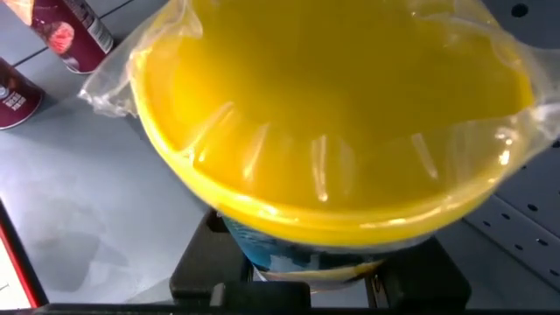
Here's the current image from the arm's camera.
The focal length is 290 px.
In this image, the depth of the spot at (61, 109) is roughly 32 cm.
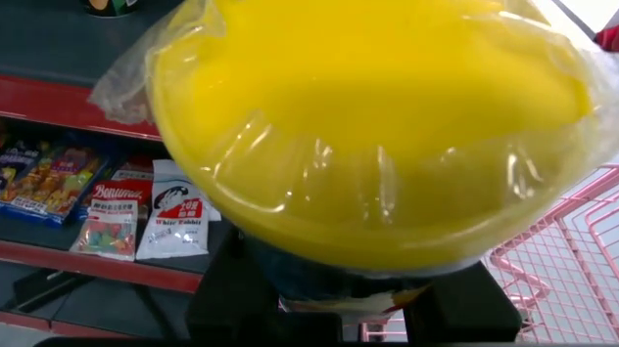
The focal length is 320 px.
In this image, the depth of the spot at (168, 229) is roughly 64 cm.
